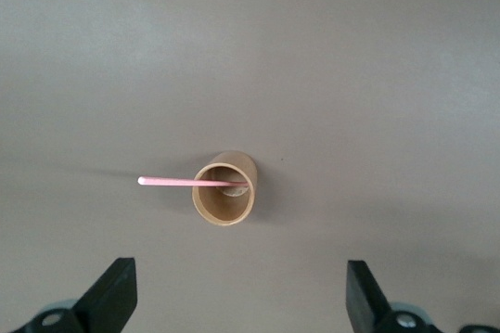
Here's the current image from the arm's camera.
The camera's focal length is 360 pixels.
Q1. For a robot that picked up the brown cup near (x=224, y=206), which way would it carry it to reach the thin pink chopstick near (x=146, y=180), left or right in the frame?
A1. left

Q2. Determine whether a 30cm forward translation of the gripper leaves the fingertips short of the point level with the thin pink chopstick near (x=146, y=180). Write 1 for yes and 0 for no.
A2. 0

